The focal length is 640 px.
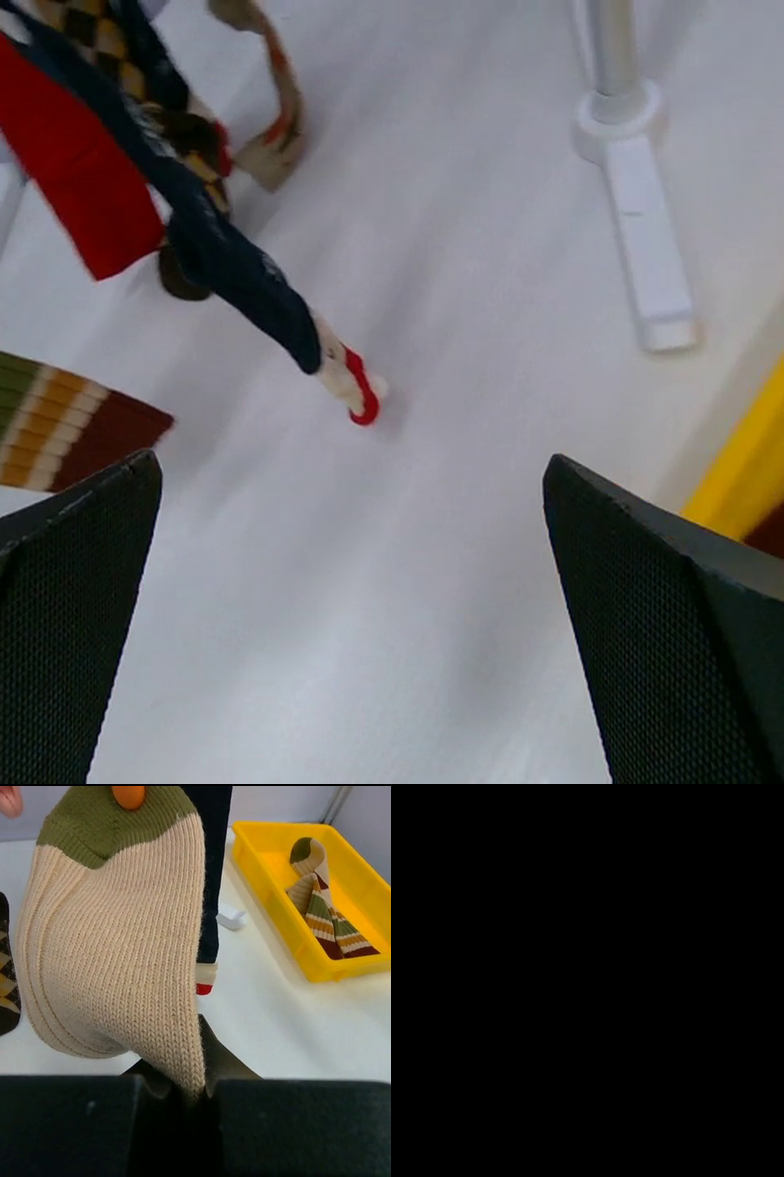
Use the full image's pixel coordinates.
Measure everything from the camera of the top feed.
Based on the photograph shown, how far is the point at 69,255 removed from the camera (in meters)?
0.61

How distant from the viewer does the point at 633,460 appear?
357 millimetres

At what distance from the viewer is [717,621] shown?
0.264 feet

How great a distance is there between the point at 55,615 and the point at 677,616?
0.305 ft

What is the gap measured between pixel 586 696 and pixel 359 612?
5.04 inches

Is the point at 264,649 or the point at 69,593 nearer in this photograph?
the point at 69,593

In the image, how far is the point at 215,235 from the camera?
0.868ft

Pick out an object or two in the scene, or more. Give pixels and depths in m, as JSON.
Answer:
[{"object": "navy sock", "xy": [245, 278], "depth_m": 0.278}]

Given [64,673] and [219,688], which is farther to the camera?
[219,688]

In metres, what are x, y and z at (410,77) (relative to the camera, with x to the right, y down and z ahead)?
(0.016, -0.274, 0.555)

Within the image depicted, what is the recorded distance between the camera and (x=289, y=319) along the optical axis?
0.982 ft

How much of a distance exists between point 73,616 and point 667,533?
0.10m

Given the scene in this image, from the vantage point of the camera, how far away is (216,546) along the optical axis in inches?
16.55

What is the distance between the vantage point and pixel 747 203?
1.312 ft

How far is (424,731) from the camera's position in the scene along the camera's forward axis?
1.093ft

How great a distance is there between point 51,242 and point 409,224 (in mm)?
391

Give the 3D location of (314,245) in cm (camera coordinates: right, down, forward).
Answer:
(-6.2, -11.7, 50.8)

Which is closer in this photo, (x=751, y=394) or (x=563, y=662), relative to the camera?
(x=563, y=662)
